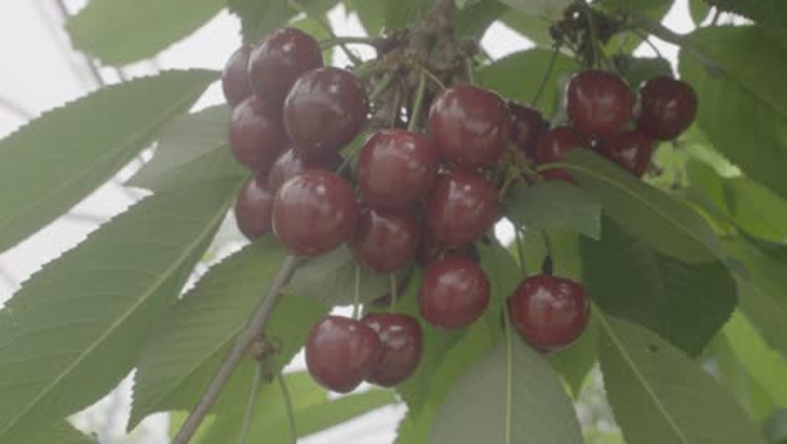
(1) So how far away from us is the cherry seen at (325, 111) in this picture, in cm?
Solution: Depth: 39.2 centimetres.
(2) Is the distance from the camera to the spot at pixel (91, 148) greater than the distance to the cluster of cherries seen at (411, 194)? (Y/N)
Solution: Y
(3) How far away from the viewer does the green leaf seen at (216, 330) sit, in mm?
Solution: 436 millimetres, roughly.
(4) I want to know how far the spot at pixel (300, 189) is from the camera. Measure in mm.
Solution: Looks like 387 millimetres.
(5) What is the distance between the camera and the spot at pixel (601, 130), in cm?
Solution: About 45.7 centimetres.
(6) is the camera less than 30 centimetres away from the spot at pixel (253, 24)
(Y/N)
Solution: N
